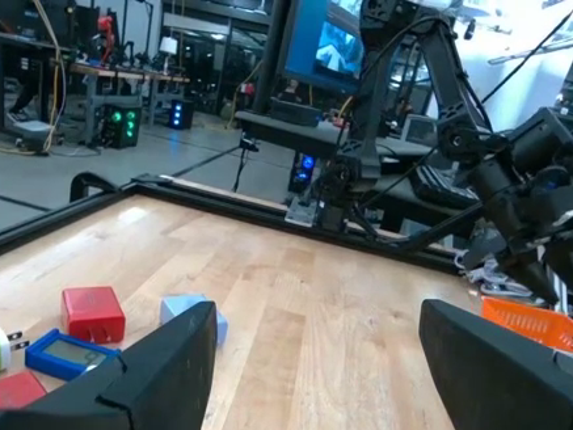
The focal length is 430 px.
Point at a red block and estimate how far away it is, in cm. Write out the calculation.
Location: (92, 312)
Opposite edges: (62, 315), (123, 315)
Size in pixels = 123 - 62 = 61 px
Real size ≈ 5.1 cm
Distance from the camera = focal length × real size / size in pixels = 430 × 5.1 / 61 = 36.0 cm
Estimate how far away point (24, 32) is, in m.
3.543
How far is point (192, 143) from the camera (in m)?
4.752
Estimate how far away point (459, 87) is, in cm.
58.3
